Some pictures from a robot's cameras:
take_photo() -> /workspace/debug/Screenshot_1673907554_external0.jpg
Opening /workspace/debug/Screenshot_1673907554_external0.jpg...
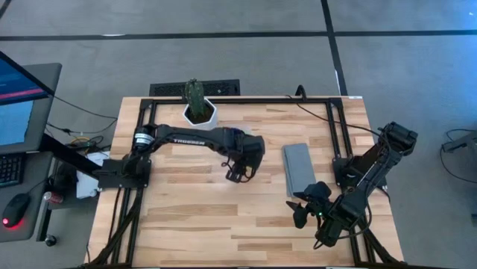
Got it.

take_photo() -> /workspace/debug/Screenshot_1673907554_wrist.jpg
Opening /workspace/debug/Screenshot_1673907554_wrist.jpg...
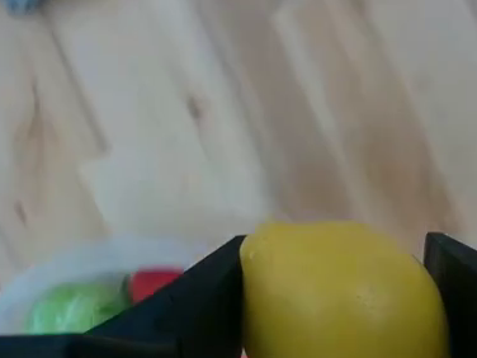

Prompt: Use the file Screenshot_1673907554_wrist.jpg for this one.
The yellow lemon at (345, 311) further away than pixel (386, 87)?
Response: no

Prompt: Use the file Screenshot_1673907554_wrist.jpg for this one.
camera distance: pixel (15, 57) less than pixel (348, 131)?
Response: no

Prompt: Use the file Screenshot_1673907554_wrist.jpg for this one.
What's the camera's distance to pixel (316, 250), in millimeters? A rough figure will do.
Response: 81

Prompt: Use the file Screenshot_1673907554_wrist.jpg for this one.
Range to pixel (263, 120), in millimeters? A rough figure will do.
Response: 213

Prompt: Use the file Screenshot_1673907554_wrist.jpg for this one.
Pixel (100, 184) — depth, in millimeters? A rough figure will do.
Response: 239

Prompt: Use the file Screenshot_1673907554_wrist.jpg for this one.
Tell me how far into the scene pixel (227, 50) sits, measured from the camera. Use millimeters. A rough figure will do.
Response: 216

